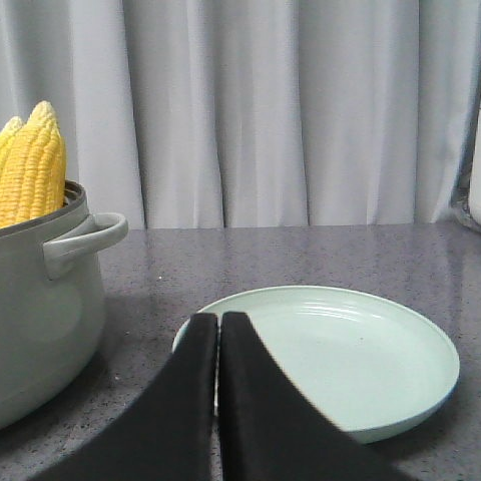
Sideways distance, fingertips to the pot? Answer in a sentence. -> Centering the tool tip on the pot calls for a sideways translation of 123 mm to the left.
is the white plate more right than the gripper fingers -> yes
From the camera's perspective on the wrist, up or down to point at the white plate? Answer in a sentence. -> For pointing at the white plate, the required shift in the wrist image is down.
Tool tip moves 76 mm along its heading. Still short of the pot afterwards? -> yes
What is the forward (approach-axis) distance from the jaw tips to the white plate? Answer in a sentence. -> Measured along the approach axis, the fingertips are short of the white plate by 199 mm.
